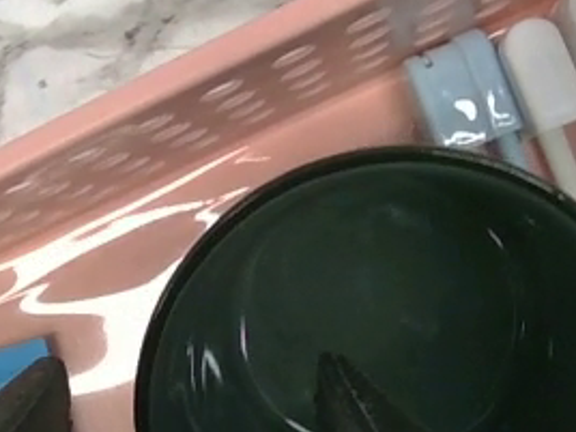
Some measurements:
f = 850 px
Q1. which one is more distant point <473, 175> or point <304, 349>
Tell me briefly.
A1. It's point <304, 349>.

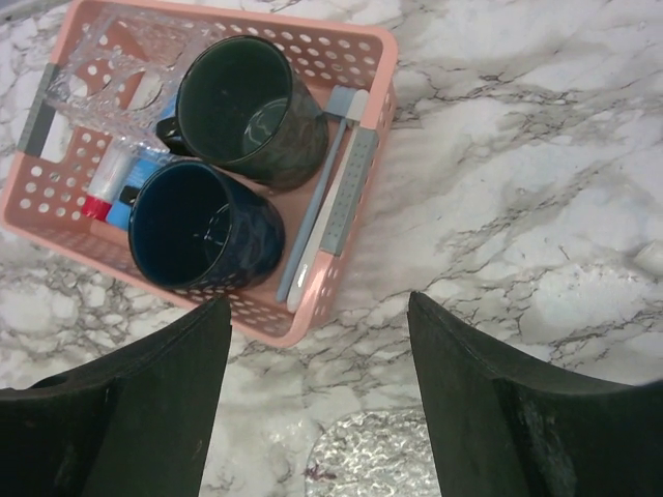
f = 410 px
Q2. which one is more distant point <308, 319> or point <282, 165>
Tell me briefly.
A2. It's point <282, 165>.

